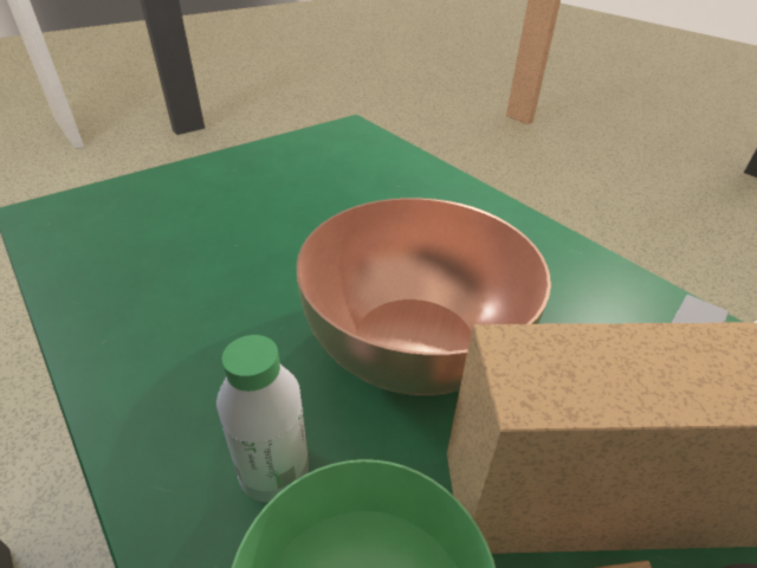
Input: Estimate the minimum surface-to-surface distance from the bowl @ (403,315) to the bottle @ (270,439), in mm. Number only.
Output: 41
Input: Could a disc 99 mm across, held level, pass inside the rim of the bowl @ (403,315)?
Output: yes
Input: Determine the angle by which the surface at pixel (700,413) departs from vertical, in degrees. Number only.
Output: 90
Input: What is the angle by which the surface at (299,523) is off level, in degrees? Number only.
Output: 88
